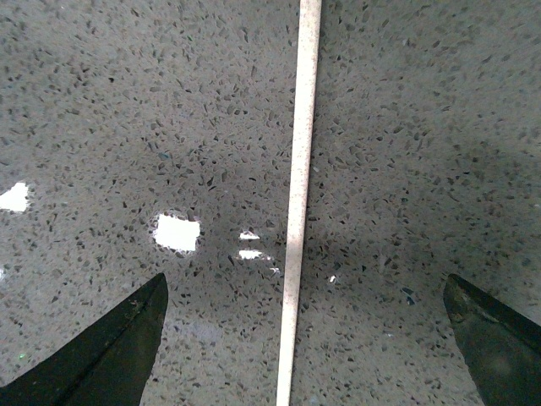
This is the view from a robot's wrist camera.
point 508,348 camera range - 7.6 cm
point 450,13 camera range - 11.1 cm
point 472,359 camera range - 8.8 cm
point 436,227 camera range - 12.3 cm
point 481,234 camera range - 12.2 cm
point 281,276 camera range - 13.1 cm
